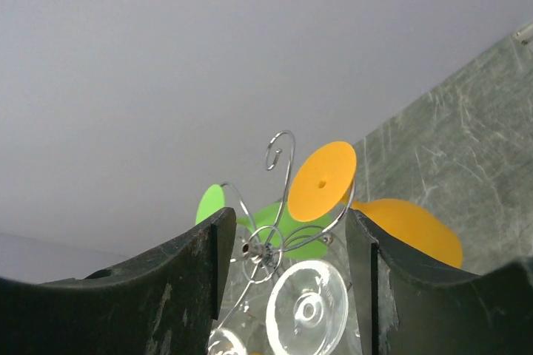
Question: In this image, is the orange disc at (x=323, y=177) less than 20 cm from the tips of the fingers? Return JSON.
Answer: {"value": true}

